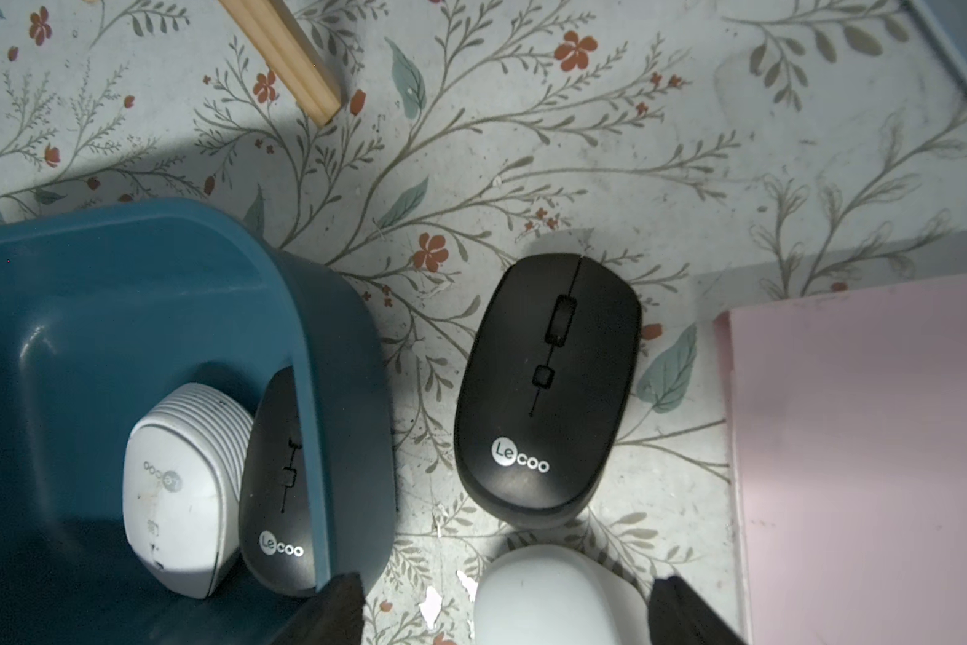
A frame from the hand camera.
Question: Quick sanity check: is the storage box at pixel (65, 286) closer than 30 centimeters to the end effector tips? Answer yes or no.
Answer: Yes.

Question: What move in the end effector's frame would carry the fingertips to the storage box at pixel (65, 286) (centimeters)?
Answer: 21.4 left; 3.0 up; 12.6 forward

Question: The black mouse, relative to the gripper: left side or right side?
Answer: left

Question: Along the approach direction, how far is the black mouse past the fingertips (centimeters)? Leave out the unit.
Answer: 6.5

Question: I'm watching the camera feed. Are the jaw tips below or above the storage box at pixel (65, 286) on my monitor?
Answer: Below.

